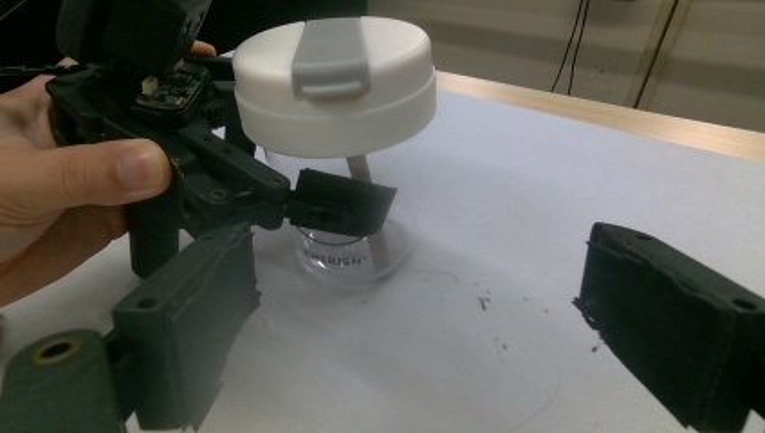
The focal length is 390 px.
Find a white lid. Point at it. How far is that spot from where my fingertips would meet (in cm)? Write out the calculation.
Where the fingertips would meet: pixel (413, 239), depth ≈ 11.2 cm
White lid: pixel (336, 76), depth ≈ 12.7 cm
Ahead = object depth − fingertip depth = 12.7 − 11.2 = 1.5 cm
Right of the fingertips ≈ -2.4 cm
Down from the fingertips ≈ -5.2 cm
Distance = √(ahead² + right² + down²) = √(1.5² + (-2.4)² + (-5.2)²) = 5.9 cm
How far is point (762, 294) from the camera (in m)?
0.189
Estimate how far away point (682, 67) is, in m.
1.157
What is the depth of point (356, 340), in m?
0.180
